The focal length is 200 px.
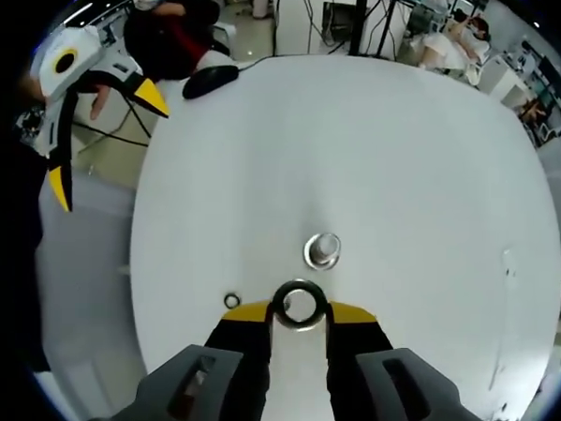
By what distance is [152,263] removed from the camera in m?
0.209

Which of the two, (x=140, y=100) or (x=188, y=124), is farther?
(x=188, y=124)

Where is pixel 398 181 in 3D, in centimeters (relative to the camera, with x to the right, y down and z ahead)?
(14.4, -3.7, 21.2)

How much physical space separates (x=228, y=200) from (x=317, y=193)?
0.332 ft

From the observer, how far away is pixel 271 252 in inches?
7.90

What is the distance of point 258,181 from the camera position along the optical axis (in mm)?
228

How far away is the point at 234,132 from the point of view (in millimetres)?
257

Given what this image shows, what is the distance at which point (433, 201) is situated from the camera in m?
0.200

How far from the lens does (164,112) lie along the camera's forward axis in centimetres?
17.1

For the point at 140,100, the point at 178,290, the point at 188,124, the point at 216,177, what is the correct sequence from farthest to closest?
the point at 188,124, the point at 216,177, the point at 178,290, the point at 140,100

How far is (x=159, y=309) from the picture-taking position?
18.9 cm

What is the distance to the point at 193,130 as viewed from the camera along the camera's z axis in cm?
26.9

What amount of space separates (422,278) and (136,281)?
0.357m

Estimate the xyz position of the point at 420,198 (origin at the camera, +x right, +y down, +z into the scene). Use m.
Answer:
(0.174, -0.017, 0.203)

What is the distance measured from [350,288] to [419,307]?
3.53 inches

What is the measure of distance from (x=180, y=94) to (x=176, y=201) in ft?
0.795

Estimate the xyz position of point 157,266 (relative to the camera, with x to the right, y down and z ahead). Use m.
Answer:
(-0.154, 0.068, 0.207)

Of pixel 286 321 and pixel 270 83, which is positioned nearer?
pixel 286 321

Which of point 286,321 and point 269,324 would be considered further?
point 286,321

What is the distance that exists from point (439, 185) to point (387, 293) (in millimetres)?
165

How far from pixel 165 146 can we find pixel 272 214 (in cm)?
21.1

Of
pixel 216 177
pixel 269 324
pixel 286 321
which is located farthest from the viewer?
pixel 216 177

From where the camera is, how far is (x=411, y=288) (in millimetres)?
171
